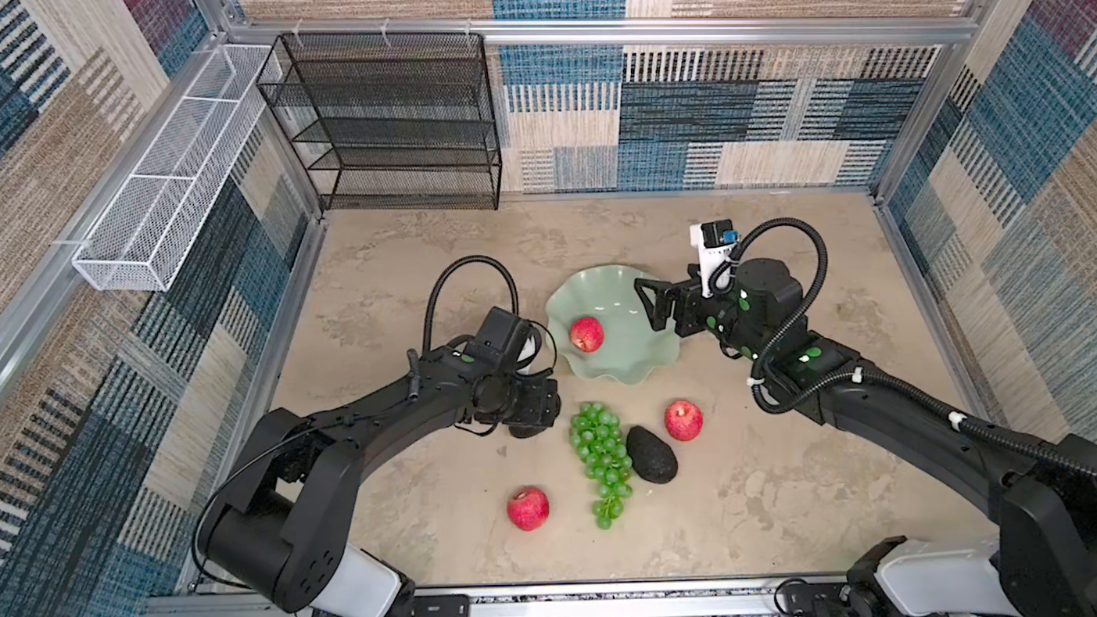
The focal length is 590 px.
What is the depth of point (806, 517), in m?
0.838
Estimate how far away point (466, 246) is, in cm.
116.3
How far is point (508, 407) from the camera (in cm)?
77.7
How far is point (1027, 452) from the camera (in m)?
0.460
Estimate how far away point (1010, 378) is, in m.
0.924
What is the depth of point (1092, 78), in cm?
75.7
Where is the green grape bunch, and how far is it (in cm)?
(597, 438), 86.8 cm
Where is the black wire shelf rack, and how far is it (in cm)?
(378, 120), 112.5 cm
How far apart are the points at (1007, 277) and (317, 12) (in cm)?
116.5
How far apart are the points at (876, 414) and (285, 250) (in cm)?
105.7
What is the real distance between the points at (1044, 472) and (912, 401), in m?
0.103
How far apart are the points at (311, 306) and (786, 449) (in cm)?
83.5
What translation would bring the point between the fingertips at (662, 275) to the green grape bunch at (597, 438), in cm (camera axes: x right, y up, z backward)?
-9.0, -23.9, -3.8
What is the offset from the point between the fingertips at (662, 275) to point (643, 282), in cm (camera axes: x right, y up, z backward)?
-3.2, -0.7, 5.1
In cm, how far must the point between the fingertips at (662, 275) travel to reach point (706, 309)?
11.4
